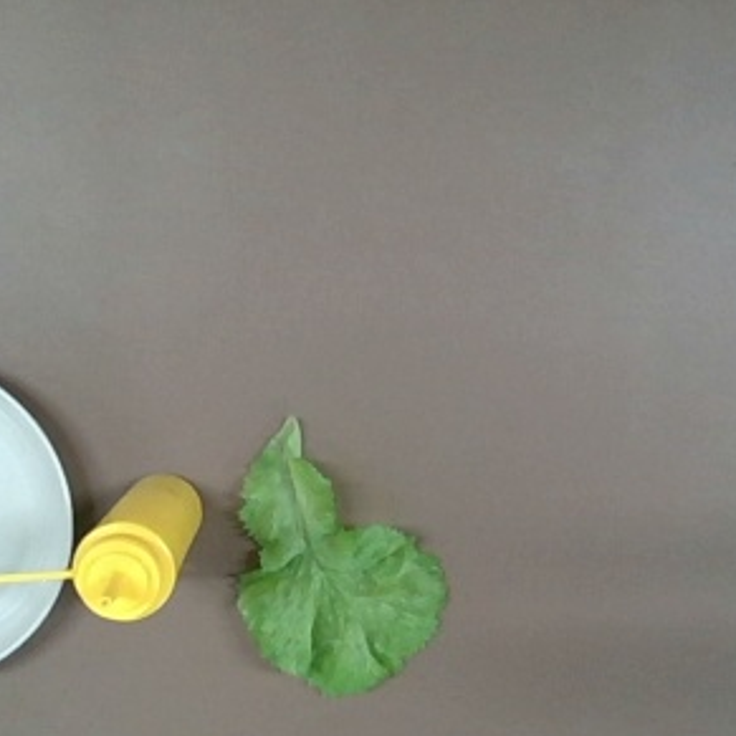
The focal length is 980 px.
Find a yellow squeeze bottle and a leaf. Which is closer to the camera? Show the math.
Yellow squeeze bottle: pixel (127, 560), depth ≈ 44.4 cm
Leaf: pixel (340, 600), depth ≈ 59.0 cm
Comparison: 44.4 < 59.0
Closer to the camera: yellow squeeze bottle
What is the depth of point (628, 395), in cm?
59.5
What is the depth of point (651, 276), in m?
0.585
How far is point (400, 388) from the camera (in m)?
0.589
